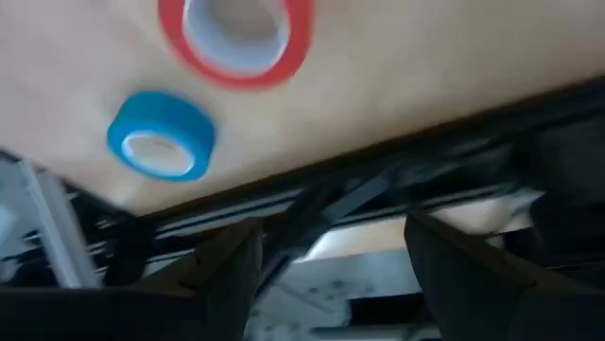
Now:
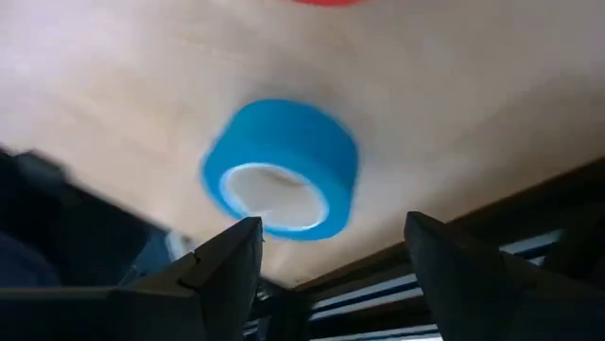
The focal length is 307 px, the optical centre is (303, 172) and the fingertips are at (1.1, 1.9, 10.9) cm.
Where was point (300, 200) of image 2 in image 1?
[174, 157]
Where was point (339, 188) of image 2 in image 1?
[203, 154]
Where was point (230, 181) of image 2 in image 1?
[128, 142]
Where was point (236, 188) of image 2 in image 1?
[131, 146]
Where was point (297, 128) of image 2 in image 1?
[178, 119]
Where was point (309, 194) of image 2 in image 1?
[181, 154]
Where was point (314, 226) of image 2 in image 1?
[182, 174]
